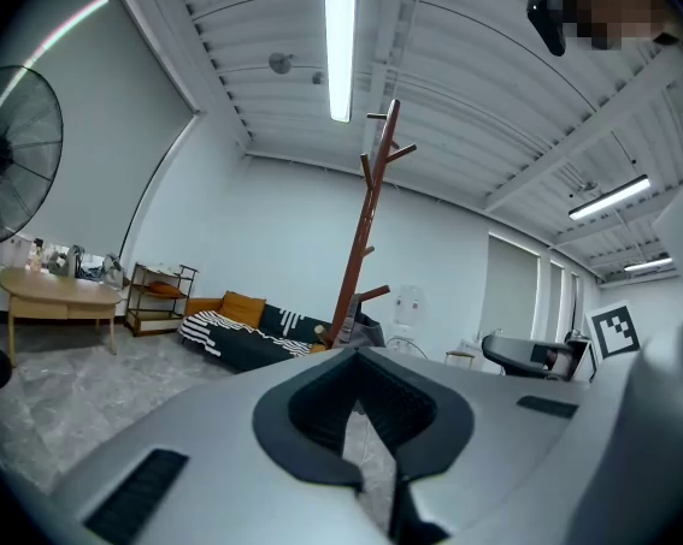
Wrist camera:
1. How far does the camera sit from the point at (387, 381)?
0.080 m or so.
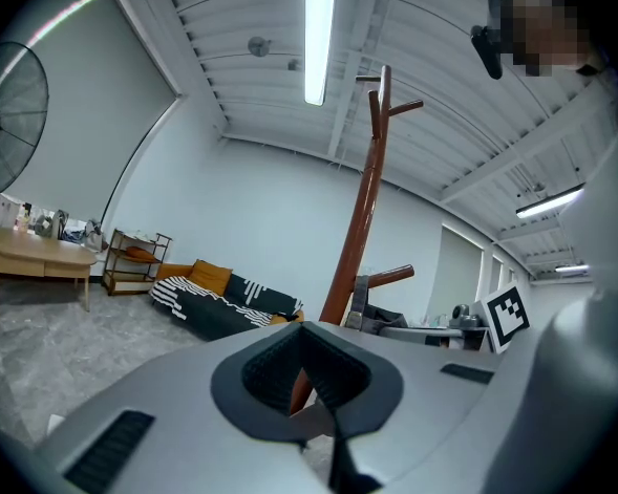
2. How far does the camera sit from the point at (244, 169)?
2.175 m or so.
